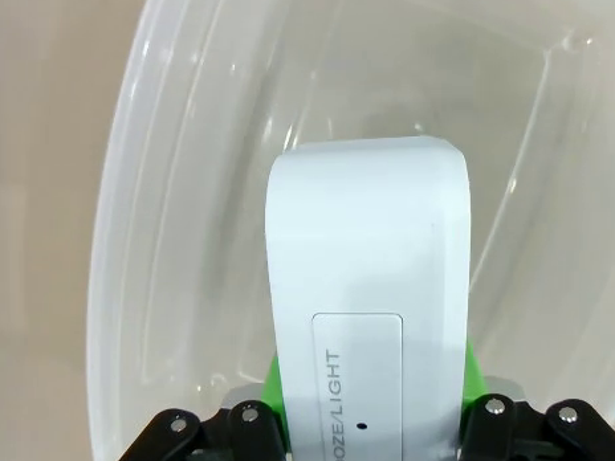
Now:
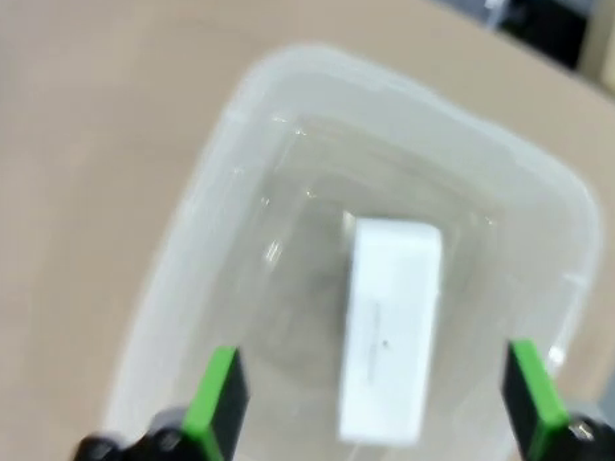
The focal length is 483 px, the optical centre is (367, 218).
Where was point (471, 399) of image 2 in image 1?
[585, 287]
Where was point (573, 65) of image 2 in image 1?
out of view
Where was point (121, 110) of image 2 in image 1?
out of view
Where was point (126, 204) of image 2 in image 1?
[101, 83]
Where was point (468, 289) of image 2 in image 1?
[566, 137]
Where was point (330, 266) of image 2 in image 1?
[378, 120]
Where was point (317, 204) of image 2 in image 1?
[349, 37]
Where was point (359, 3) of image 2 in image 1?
out of view
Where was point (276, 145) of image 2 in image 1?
out of view
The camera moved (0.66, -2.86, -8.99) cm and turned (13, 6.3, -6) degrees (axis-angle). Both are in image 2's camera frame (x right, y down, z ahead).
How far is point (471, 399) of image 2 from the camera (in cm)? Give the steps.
Same point in image 1: (585, 287)
Lens distortion: too large to triangulate
Estimated depth ≈ 30.5 cm
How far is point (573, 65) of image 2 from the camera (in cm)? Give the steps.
Same point in image 1: out of view, so can't triangulate
Estimated depth ≈ 119.5 cm
